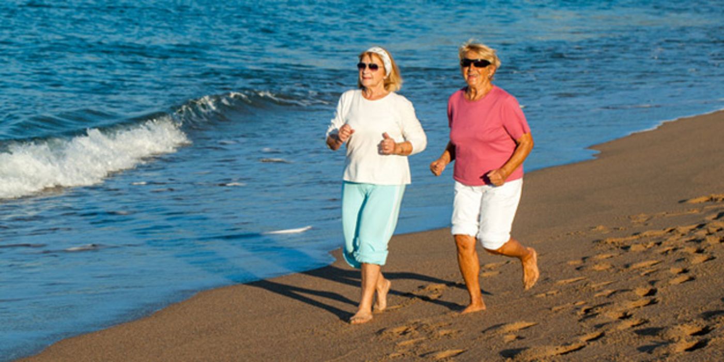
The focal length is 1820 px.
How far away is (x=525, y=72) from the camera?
43.7 meters

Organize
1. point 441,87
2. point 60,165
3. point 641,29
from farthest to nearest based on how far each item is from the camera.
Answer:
point 641,29
point 441,87
point 60,165

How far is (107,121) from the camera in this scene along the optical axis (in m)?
30.8

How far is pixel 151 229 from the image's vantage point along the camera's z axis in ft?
54.3

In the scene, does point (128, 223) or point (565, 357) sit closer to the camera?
point (565, 357)

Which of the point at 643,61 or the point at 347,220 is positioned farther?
the point at 643,61

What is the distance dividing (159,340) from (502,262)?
10.5ft

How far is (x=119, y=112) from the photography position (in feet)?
106

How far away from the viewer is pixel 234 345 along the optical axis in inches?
402

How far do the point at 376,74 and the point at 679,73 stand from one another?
31145 mm

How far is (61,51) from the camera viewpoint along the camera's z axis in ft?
146

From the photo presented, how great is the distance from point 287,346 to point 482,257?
11.8 ft

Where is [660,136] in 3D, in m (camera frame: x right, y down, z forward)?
(3.89, -0.58, 23.70)

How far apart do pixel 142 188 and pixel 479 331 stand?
11.4 metres

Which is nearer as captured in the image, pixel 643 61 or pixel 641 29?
pixel 643 61

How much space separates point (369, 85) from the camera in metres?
10.5

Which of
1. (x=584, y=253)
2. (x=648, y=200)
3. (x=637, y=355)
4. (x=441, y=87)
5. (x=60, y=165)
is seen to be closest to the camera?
(x=637, y=355)

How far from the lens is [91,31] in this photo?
51781 mm

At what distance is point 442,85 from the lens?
39.7 m

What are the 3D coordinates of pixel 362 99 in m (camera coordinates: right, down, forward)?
(0.00, -0.48, 10.68)

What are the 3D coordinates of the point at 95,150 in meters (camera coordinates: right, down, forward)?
(-3.77, -0.43, 25.73)

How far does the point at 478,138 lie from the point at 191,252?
5215mm

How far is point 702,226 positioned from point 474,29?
169ft
